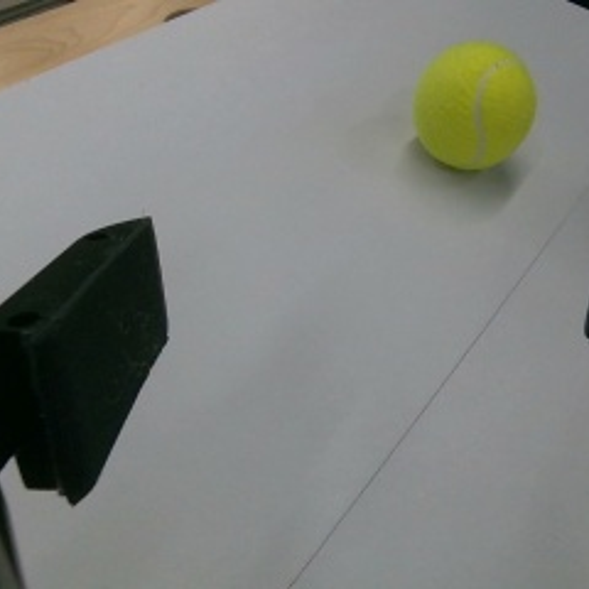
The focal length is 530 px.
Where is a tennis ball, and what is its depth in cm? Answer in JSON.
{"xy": [474, 101], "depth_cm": 26.6}
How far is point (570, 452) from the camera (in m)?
0.213
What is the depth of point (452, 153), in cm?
28.7
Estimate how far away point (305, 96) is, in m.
0.337
